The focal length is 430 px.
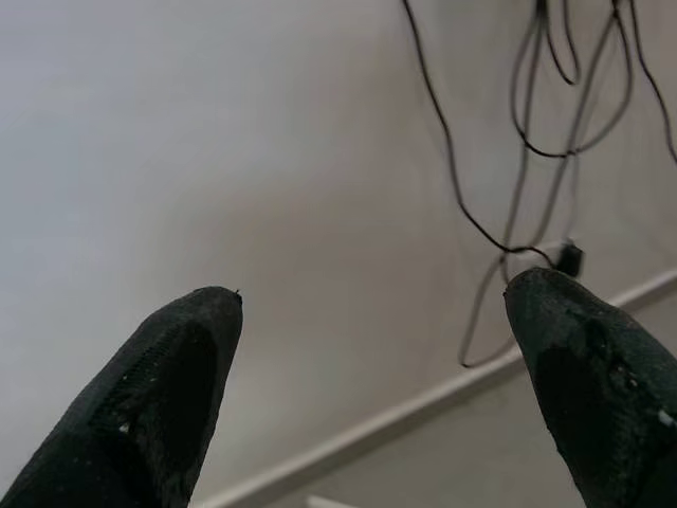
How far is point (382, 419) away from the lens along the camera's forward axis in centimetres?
85.6

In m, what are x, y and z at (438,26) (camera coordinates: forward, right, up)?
(0.500, 0.114, 0.264)

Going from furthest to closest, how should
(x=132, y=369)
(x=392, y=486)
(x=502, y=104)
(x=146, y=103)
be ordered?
(x=392, y=486) → (x=502, y=104) → (x=146, y=103) → (x=132, y=369)

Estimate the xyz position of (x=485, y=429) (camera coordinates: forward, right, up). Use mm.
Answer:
(862, 289, -353)

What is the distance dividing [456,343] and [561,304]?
78.6 cm

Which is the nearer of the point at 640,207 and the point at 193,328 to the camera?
the point at 193,328

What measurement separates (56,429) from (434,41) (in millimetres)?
544

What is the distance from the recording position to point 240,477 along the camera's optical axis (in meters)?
0.762

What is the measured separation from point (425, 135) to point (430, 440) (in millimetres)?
612

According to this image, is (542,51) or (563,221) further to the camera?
(563,221)

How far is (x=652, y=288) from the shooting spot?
100.3 cm

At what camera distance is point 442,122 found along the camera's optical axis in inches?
22.14

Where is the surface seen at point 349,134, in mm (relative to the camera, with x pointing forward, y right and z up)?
(525, 11, 144)

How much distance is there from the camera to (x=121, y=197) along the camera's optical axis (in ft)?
1.476

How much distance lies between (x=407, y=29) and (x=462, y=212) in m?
0.275

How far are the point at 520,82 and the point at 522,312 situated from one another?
575 millimetres

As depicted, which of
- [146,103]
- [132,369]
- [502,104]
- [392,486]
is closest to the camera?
[132,369]

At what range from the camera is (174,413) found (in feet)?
0.225

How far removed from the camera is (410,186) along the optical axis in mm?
593

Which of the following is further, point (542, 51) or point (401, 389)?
point (401, 389)

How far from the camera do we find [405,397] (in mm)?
852

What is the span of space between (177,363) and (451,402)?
91.6 centimetres

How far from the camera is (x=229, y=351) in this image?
3.70 inches
